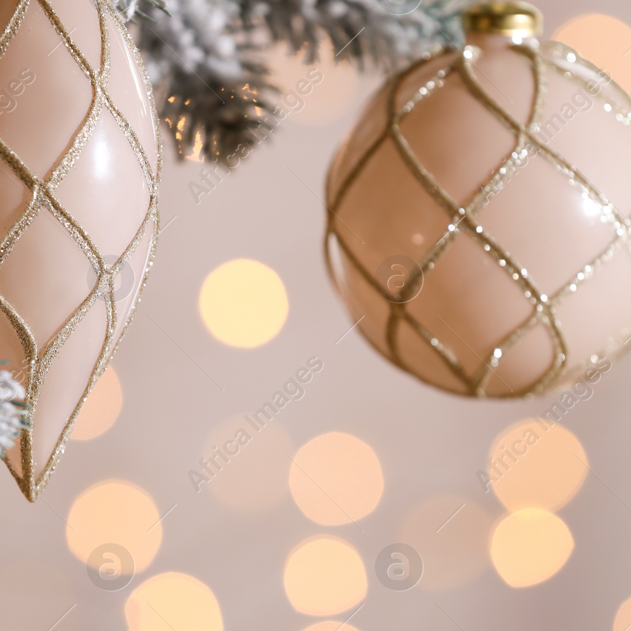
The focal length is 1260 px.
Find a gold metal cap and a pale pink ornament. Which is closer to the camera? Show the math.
Gold metal cap: pixel (503, 19), depth ≈ 31.2 cm
Pale pink ornament: pixel (27, 160), depth ≈ 24.1 cm
Depths: 24.1 < 31.2
Closer: pale pink ornament
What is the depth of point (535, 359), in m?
0.296
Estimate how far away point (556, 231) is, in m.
0.290
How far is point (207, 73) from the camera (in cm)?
34.5
